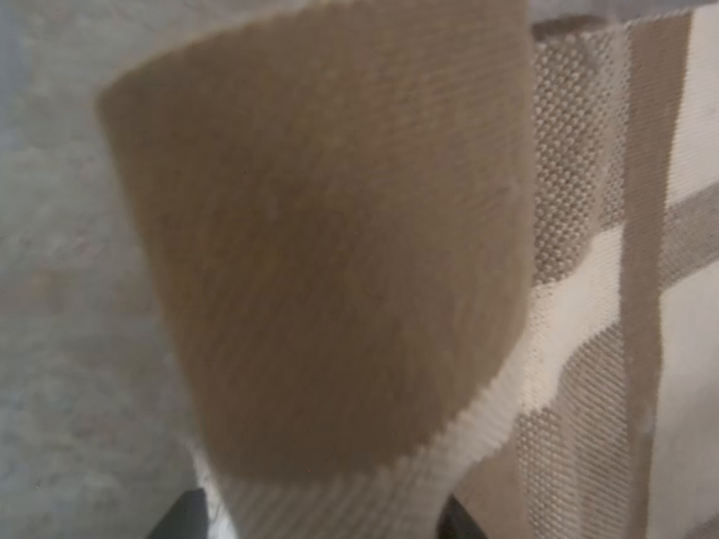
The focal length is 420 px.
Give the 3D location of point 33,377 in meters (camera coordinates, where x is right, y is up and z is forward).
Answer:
(-0.061, -0.019, 0.074)

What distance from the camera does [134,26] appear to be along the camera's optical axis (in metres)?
0.073

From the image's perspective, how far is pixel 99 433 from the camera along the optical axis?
0.266 ft

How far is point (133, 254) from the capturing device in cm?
7.9

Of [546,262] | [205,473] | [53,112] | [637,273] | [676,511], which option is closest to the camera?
[53,112]

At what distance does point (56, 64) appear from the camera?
68 mm

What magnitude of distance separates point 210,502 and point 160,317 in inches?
1.73

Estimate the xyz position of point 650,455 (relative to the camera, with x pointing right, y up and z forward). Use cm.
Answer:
(11.8, -7.1, 18.6)

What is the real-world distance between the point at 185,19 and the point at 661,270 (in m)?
0.174

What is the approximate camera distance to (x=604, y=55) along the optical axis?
12.1 cm

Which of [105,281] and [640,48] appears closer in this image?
[105,281]

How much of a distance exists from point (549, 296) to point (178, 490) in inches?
4.26

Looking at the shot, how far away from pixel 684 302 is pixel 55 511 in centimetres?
21.5

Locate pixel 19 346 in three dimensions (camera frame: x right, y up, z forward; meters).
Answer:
(-0.062, -0.013, 0.072)

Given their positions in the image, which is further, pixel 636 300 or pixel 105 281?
pixel 636 300

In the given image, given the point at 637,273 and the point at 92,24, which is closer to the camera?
the point at 92,24

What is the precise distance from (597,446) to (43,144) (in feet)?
0.607

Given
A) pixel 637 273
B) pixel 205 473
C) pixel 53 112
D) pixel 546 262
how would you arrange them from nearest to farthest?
pixel 53 112, pixel 205 473, pixel 546 262, pixel 637 273

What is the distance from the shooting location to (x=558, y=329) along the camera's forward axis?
0.440 feet

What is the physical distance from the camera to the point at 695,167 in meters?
0.162

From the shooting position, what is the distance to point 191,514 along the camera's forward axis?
83 millimetres

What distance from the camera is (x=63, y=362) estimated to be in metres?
0.076
